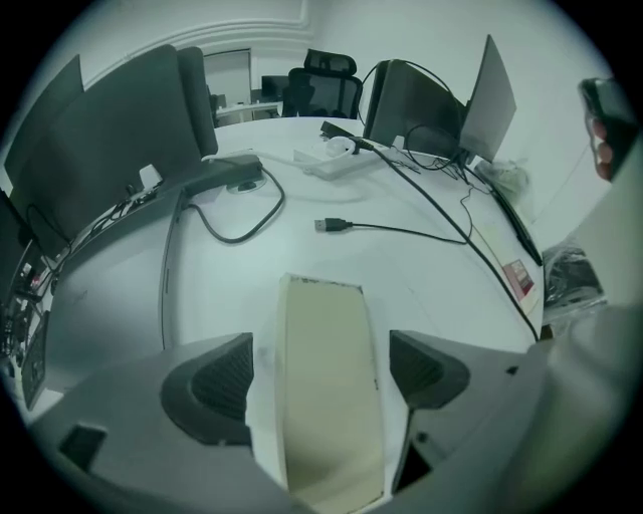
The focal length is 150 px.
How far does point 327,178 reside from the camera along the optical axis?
0.244 metres

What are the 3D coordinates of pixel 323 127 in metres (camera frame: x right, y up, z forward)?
(-0.004, 0.382, 0.363)

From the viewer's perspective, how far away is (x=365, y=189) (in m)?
0.244

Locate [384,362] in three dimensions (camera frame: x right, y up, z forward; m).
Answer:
(0.049, -0.087, 0.105)

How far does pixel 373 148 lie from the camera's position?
9.01 inches

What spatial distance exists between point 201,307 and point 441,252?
290 millimetres

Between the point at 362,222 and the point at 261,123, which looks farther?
the point at 261,123

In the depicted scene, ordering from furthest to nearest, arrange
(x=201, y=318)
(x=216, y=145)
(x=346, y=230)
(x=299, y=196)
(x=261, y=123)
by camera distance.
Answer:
(x=261, y=123) → (x=216, y=145) → (x=299, y=196) → (x=346, y=230) → (x=201, y=318)

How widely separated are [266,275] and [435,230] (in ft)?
0.820

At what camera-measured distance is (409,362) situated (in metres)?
0.059

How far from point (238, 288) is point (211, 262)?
0.047m

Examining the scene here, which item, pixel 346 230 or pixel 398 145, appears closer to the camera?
pixel 346 230

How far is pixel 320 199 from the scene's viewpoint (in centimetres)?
21.3

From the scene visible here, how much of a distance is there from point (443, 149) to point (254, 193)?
2.351 ft

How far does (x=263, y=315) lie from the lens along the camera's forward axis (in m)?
0.117

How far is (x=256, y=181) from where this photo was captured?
22.4 cm

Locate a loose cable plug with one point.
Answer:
(325, 226)

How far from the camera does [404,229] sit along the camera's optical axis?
0.198 meters

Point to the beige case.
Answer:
(327,401)
